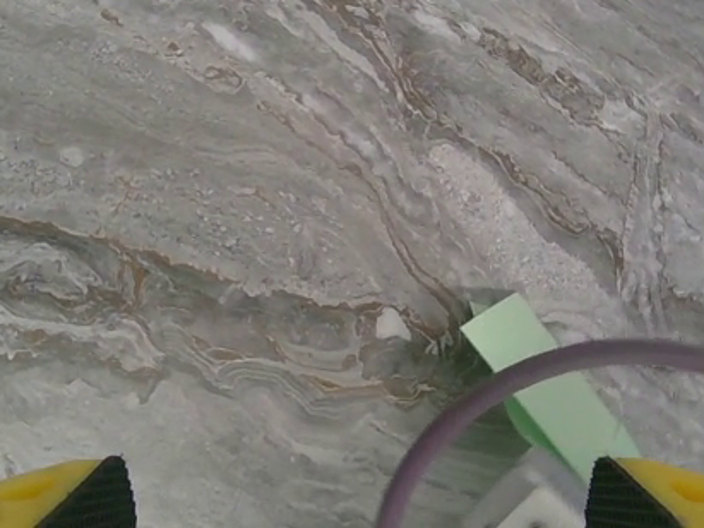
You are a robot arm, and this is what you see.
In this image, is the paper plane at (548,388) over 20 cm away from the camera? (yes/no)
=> Yes
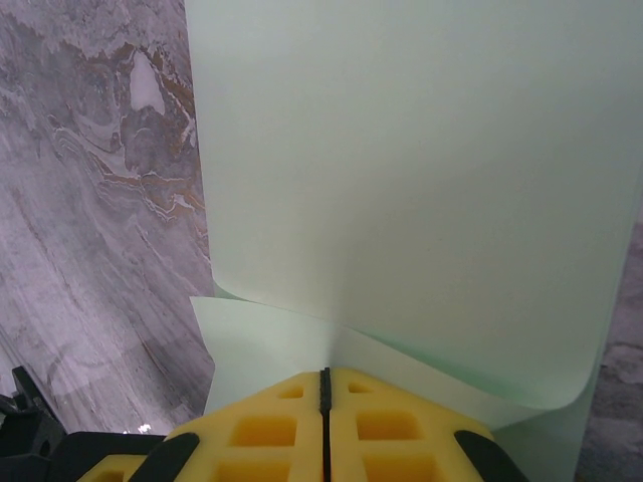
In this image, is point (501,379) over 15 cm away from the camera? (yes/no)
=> No
